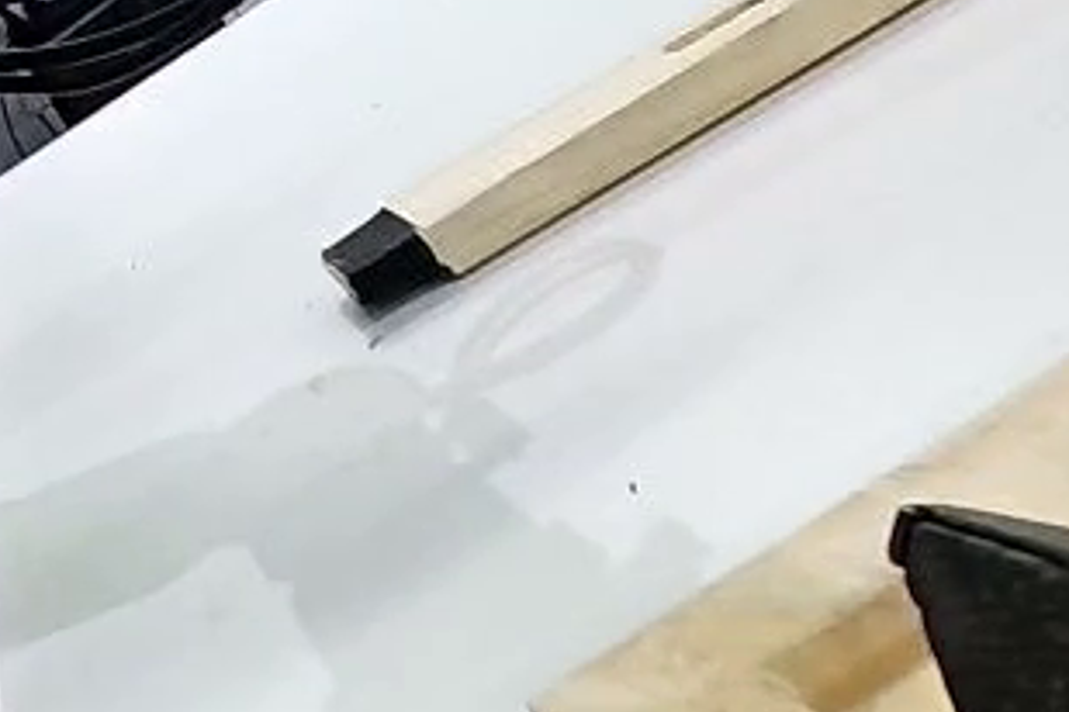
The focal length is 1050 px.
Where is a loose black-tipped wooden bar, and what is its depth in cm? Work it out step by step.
Pixel: (717, 46)
Edges: (707, 22), (755, 102)
Apparent size = sqrt((755 - 707)**2 + (102 - 22)**2) = 93 px
True size ~ 2.6 cm
Depth = focal length * true size / apparent size = 1050 * 2.6 / 93 = 29.4 cm
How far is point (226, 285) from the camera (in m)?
0.389
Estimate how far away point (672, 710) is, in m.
0.149
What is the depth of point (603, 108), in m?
0.292
